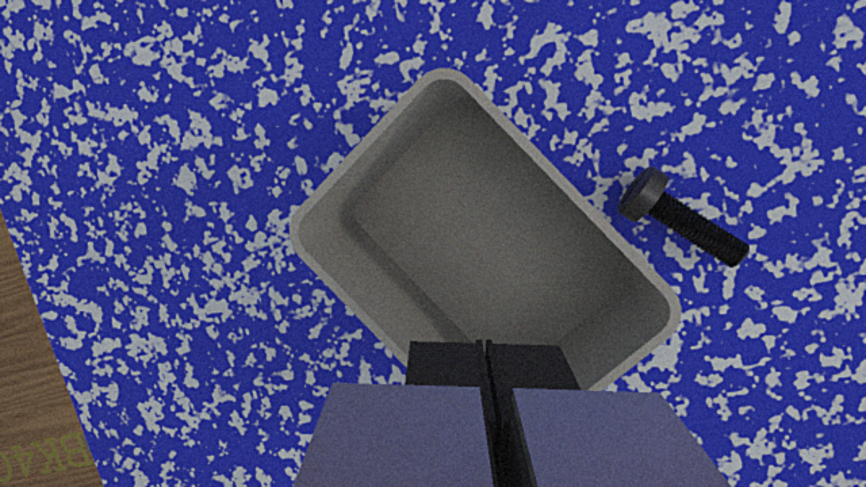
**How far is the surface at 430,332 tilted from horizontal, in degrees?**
90

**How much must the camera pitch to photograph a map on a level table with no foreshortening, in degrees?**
14

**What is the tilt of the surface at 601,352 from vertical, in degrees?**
0

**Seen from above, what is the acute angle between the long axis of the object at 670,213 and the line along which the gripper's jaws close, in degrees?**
31

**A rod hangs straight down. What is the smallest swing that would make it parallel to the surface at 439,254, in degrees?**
90

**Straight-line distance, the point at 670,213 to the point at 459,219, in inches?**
3

